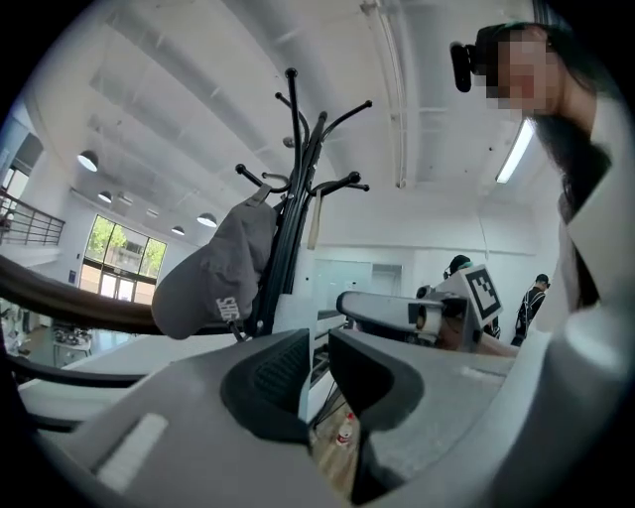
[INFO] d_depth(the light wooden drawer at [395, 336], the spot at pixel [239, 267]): not in view
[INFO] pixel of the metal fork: no metal fork visible
